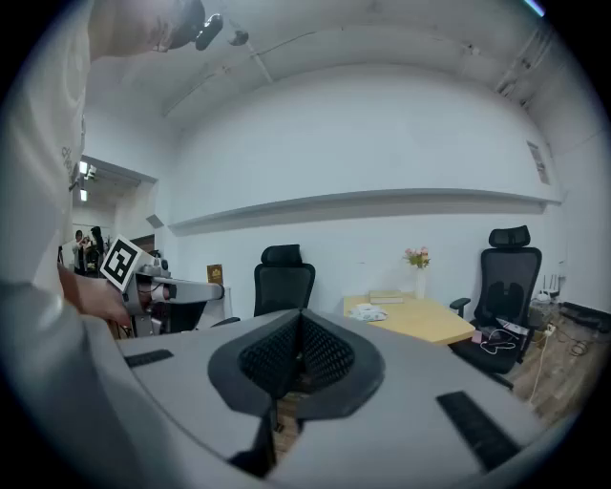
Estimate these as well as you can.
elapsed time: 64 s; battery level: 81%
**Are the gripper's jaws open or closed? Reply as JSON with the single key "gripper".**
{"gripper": "closed"}

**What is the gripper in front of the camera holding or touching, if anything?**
It isn't holding anything.

**hey which is further back, the point at (277, 147) or the point at (372, 312)**
point at (277, 147)

**What's the z-distance of the point at (326, 158) from the camera? Answer in cm.**
99.6

**Has the point at (221, 211) got more than 50 cm of space between it and the camera? (yes/no)**
yes

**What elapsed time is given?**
64 s

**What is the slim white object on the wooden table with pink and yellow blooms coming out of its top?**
It is a vase of flowers.

**What's the range from the camera to the spot at (368, 312)? Answer in cm.**
67.0

